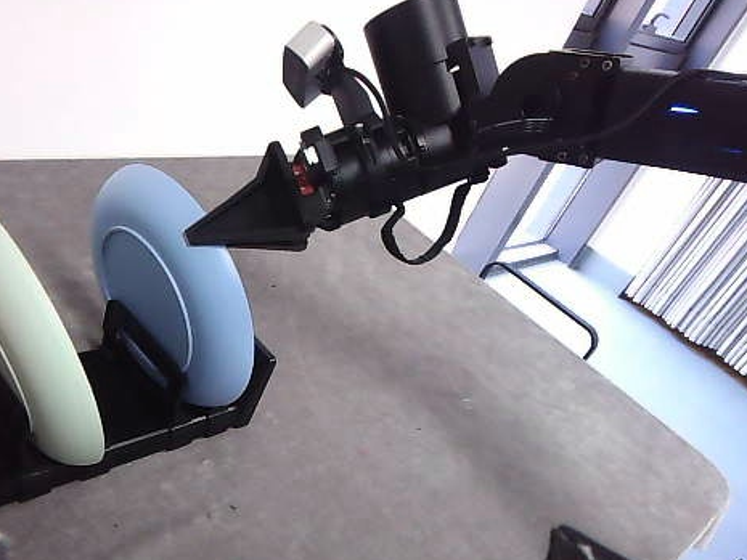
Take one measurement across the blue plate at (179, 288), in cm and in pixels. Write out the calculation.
True span ~ 18.0 cm
Edge pixels: (103, 186), (249, 377)
Span in the image = sqrt((249 - 103)**2 + (377 - 186)**2) = 240 px
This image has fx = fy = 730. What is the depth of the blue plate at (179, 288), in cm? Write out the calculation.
Depth = focal length * true span / span in the image = 730 * 18.0 / 240 = 54.8 cm
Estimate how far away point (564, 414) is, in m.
0.875
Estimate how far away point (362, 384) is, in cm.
77.5
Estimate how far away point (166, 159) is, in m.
1.016
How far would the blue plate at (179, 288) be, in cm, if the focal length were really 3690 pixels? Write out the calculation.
Depth = focal length * true span / span in the image = 3690 * 18.0 / 240 = 276.8 cm
